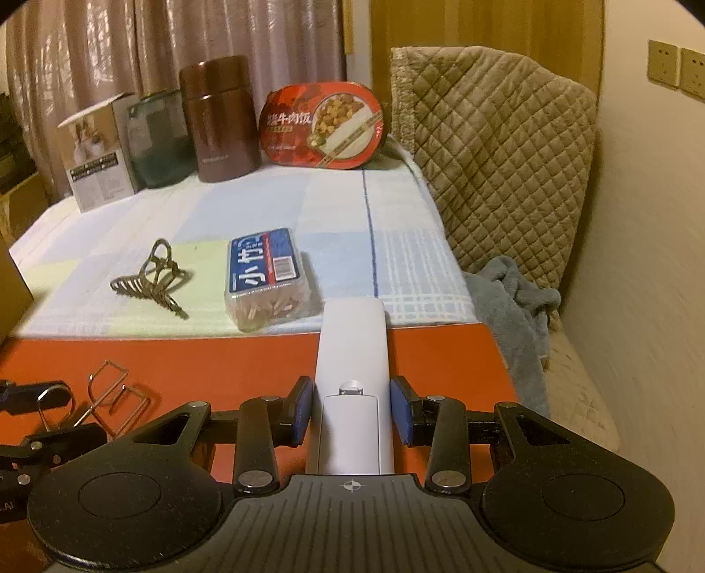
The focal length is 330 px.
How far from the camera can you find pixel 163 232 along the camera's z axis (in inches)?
13.60

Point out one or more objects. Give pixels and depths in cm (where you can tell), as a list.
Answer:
- grey towel (519, 309)
- quilted cushion (493, 163): 51.0 cm
- white remote control (352, 352): 16.0 cm

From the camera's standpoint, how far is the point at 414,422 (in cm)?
9.6

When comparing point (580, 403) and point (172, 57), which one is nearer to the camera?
point (580, 403)

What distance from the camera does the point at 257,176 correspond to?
0.451 m

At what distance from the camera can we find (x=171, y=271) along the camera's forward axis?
26.6 cm

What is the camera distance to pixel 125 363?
201 mm

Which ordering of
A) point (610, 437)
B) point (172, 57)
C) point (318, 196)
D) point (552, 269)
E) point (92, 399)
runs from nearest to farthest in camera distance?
point (92, 399)
point (318, 196)
point (610, 437)
point (552, 269)
point (172, 57)

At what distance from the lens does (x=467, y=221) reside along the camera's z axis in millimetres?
574

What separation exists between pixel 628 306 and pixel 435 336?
589mm

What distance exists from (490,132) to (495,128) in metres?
0.014

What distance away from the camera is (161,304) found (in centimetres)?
24.7

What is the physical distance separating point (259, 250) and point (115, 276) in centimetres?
18.8

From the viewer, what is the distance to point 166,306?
24.2 cm

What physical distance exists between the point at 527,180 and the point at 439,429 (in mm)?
604

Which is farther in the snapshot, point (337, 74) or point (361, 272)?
point (337, 74)

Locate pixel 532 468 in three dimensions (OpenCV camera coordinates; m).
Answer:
(0.037, 0.034, 0.055)

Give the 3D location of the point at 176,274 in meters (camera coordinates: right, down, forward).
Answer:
(-0.157, -0.027, 0.263)
